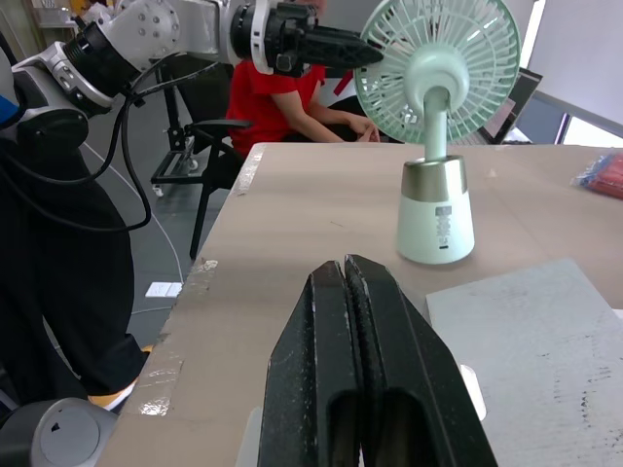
Q1. How far is the spot at column 122, row 44 from where the picture was taken? I need it in centimeters.
A1. roughly 31.2 centimeters

Q2. Which one is deeper in the image, the spot at column 260, row 248 or the spot at column 411, row 310?
A2. the spot at column 260, row 248

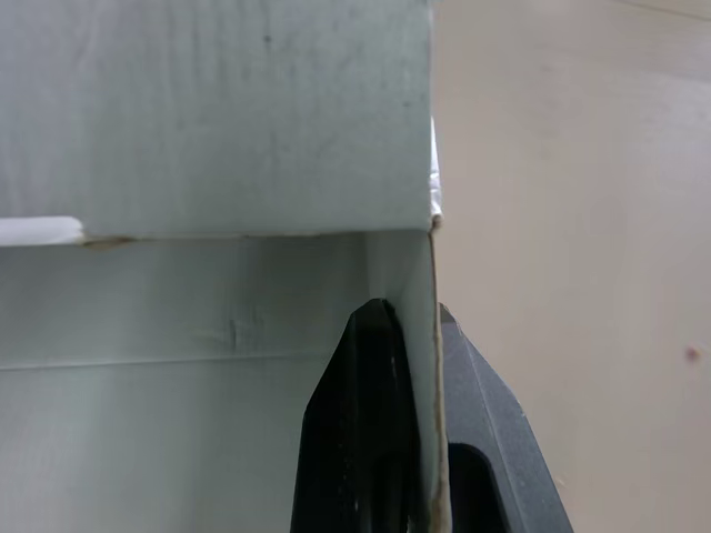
Q3. How far is the spot at column 567, row 339 from where the picture was taken? I need it in centimeters.
A3. roughly 13.0 centimeters

Q4. Which one is deeper in the image, the spot at column 559, row 134 or the spot at column 232, row 300?
A4. the spot at column 559, row 134

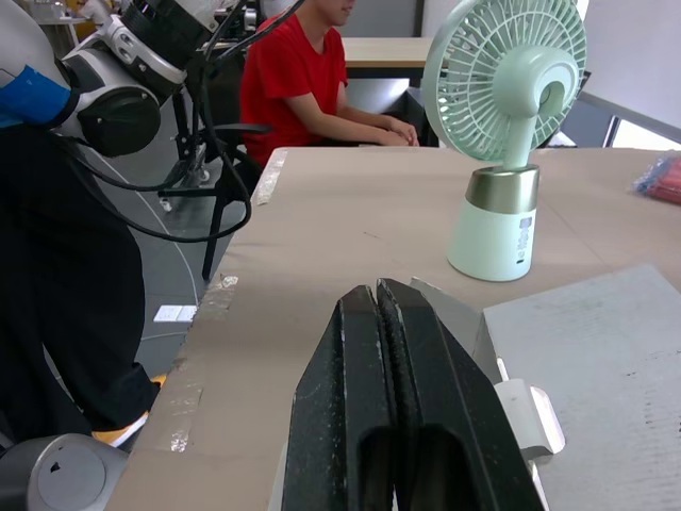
Q5. How far is the spot at column 105, row 101 from where the picture was taken? I need it in centimeters.
A5. roughly 28.9 centimeters

Q6. Which one is deeper in the image, the spot at column 632, row 439 or the spot at column 241, row 23?
A6. the spot at column 241, row 23

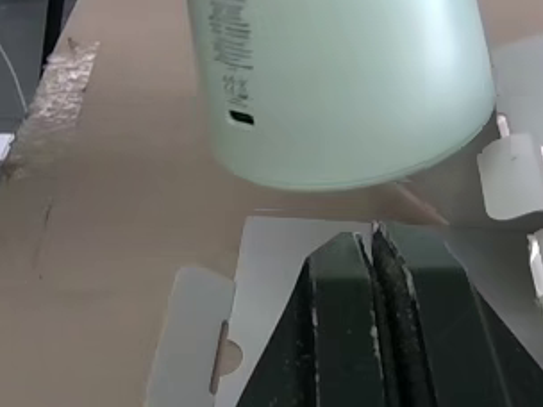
Q7. How far is the spot at column 81, row 206 from where the picture was taken? I need it in centimeters.
A7. roughly 30.5 centimeters

Q8. Which one is deeper in the image, the spot at column 290, row 13 or the spot at column 63, row 79?
A8. the spot at column 63, row 79

